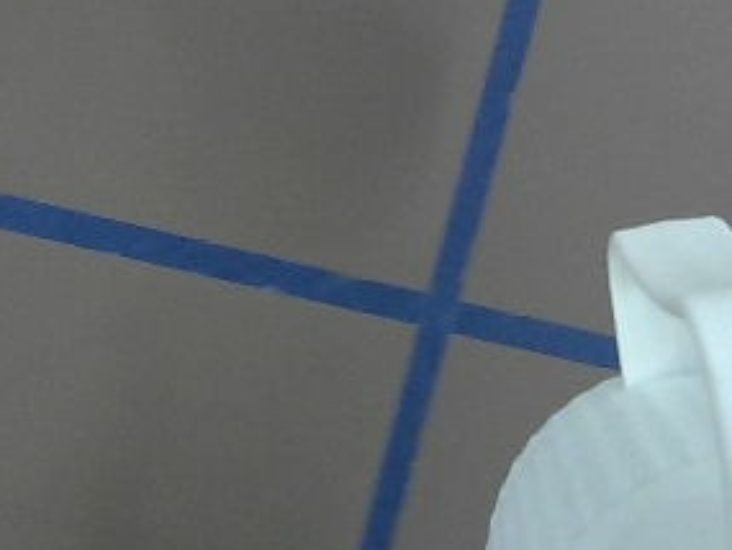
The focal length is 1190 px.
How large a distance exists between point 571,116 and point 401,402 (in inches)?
3.90

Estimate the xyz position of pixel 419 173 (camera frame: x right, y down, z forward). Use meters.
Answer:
(0.016, -0.030, 0.352)

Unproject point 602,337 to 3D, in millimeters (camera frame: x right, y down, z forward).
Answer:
(72, 19, 361)

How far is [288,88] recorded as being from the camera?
34.7cm

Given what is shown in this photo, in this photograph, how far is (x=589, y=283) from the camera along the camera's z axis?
0.36 meters

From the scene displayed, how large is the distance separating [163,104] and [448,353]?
111 mm

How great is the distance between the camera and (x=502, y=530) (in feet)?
0.61

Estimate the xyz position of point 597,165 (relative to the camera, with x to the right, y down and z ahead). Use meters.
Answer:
(0.069, -0.033, 0.354)

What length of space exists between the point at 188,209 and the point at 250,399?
0.193ft

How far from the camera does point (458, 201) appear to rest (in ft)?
1.16

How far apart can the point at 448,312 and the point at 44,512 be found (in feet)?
0.43

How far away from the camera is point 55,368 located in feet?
1.16

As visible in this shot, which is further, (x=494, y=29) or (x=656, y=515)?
(x=494, y=29)

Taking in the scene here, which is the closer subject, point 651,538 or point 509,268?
point 651,538

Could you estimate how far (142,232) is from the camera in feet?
1.15

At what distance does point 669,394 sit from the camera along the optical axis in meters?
0.17

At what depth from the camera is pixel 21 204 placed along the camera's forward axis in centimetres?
34.7

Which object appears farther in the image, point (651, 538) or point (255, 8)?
point (255, 8)

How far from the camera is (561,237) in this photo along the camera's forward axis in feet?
1.17

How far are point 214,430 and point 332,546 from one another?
0.163 feet

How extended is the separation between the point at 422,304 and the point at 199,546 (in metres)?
0.10
